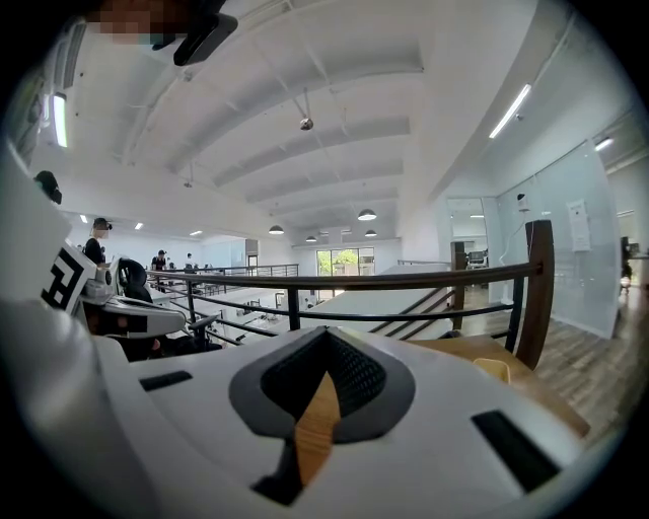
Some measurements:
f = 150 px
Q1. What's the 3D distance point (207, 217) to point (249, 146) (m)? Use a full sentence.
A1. As the crow flies, point (207, 217) to point (249, 146) is 2.85 metres.

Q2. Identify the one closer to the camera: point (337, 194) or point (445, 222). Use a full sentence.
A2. Comparing point (337, 194) and point (445, 222), the smaller distance from the camera belongs to point (445, 222).

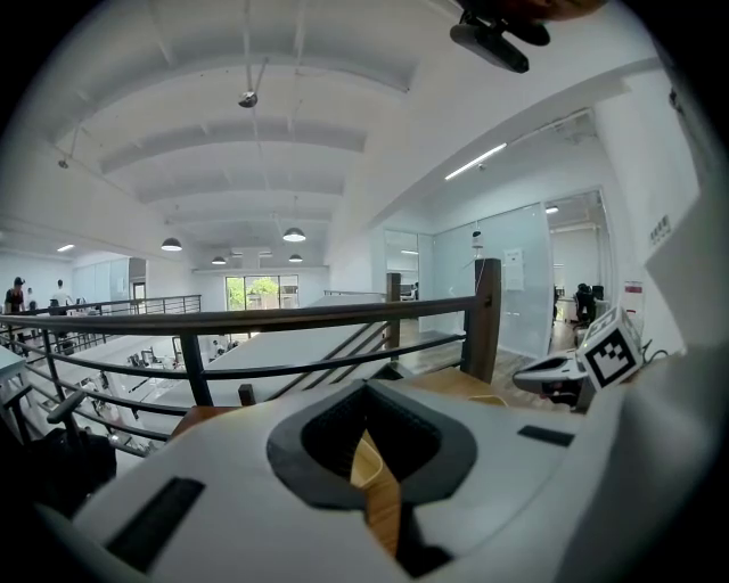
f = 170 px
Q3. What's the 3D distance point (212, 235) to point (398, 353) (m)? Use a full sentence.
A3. As the crow flies, point (212, 235) to point (398, 353) is 6.72 metres.

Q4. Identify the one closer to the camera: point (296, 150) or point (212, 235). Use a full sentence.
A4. Comparing point (296, 150) and point (212, 235), the smaller distance from the camera belongs to point (296, 150).

